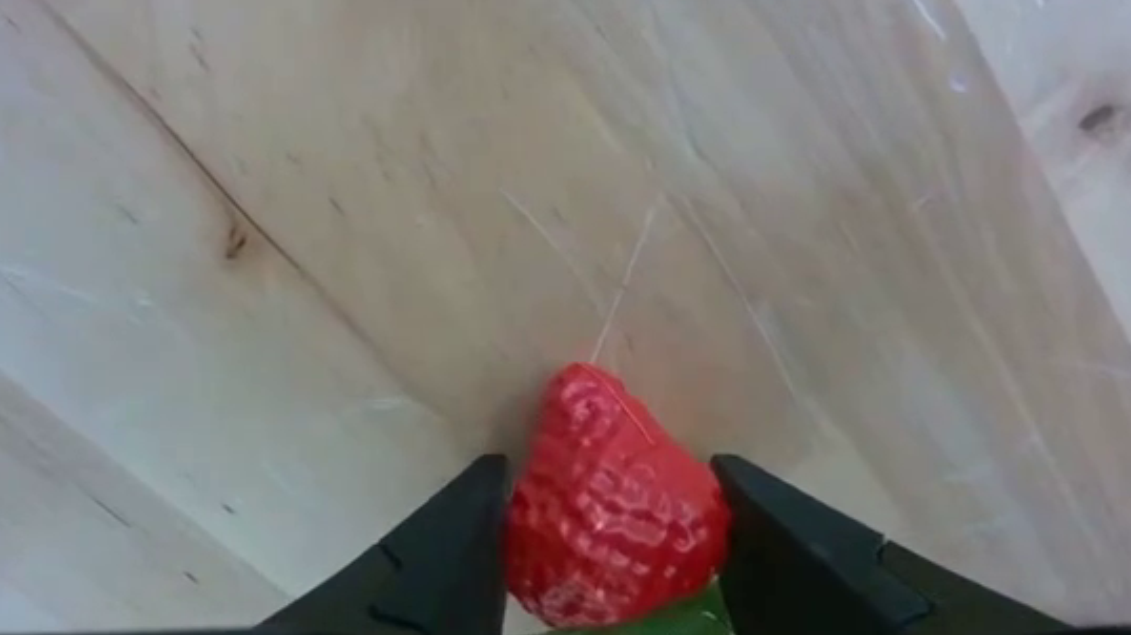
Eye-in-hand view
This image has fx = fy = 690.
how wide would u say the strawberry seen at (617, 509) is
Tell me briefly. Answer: Roughly 1.1in.
